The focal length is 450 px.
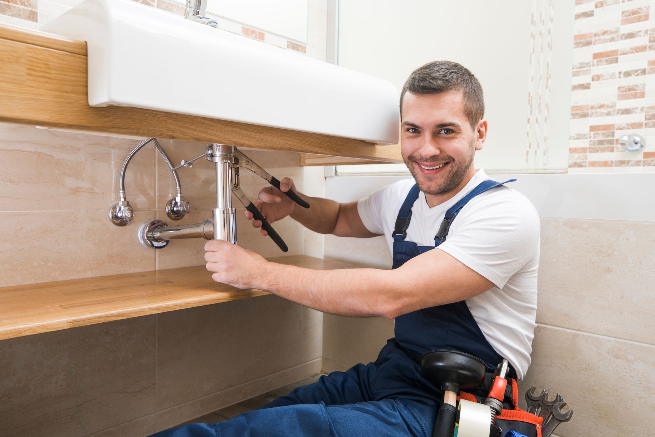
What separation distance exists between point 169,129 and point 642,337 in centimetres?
110

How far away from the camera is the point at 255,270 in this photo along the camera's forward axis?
991mm

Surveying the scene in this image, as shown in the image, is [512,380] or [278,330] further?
[278,330]

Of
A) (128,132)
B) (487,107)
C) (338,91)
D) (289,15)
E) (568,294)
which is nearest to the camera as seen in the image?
(128,132)

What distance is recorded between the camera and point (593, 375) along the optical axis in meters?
1.09

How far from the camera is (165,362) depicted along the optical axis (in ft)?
4.17

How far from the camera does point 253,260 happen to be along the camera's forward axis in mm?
1004

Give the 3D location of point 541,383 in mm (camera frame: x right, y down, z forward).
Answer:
(557, 430, 1170)

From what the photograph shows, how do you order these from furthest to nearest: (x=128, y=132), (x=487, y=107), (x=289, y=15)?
(x=289, y=15)
(x=487, y=107)
(x=128, y=132)

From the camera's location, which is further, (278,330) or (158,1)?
(278,330)

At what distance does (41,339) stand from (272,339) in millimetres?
715

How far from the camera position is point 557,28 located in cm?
116

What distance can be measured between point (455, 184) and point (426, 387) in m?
0.47

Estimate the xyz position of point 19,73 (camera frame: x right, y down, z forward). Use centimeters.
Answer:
(-40, -19, 58)

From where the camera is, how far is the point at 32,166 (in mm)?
1021

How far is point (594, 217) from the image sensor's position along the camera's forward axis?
1078 mm

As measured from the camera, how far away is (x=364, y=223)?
1411 mm

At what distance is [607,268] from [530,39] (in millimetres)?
634

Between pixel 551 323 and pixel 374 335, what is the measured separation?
1.95 ft

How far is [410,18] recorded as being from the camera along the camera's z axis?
1.50 m

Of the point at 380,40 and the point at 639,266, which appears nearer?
the point at 639,266

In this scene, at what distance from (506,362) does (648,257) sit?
410mm

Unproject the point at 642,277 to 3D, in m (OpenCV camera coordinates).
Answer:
(0.71, 0.13, 1.01)
